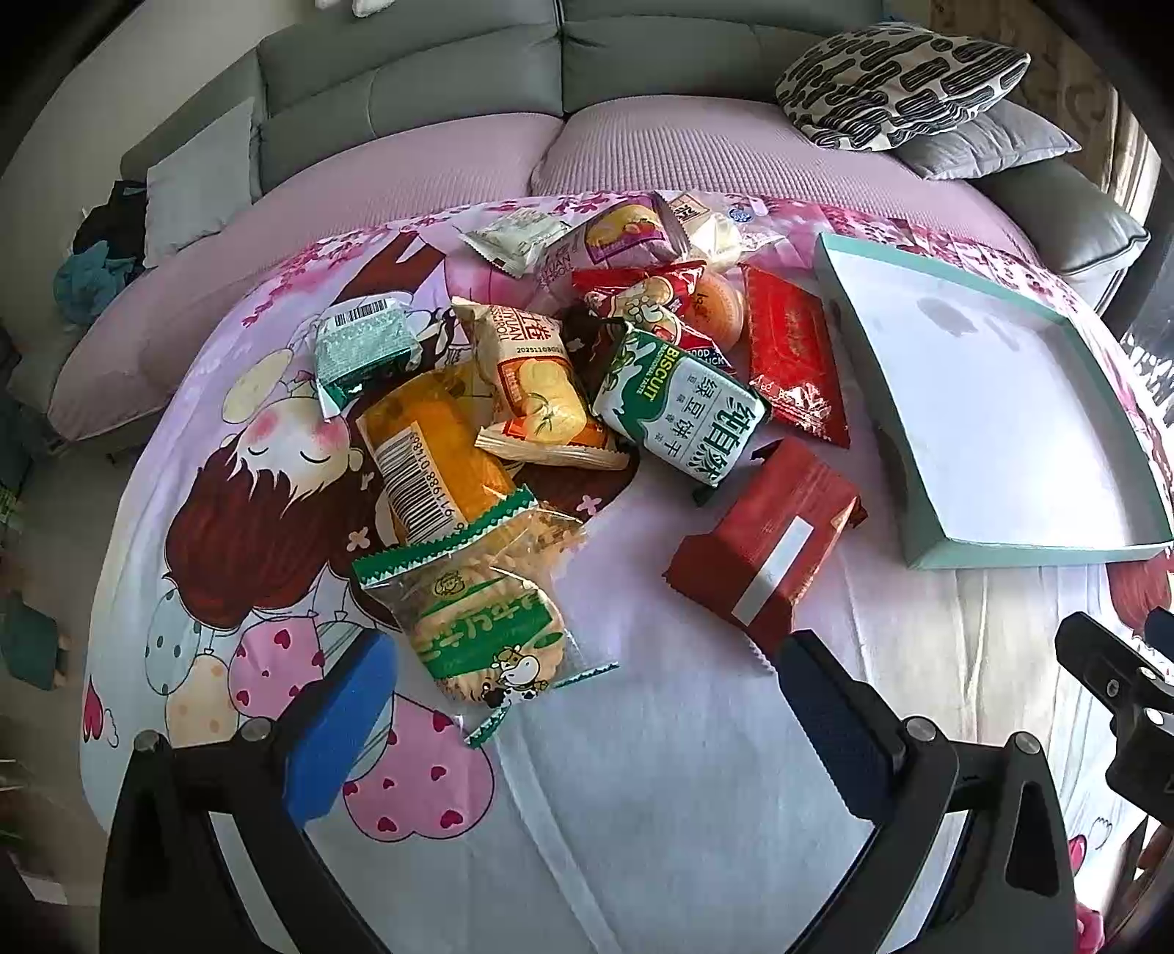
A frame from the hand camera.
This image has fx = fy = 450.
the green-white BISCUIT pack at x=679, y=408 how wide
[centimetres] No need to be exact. approx. 4 centimetres
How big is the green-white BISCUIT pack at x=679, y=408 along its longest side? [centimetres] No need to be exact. approx. 6 centimetres
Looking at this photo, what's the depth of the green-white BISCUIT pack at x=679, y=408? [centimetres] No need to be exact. approx. 16 centimetres
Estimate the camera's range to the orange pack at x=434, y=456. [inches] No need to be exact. approx. 6 inches
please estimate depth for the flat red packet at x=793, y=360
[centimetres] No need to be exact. approx. 19 centimetres
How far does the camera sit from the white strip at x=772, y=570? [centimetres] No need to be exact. approx. 14 centimetres
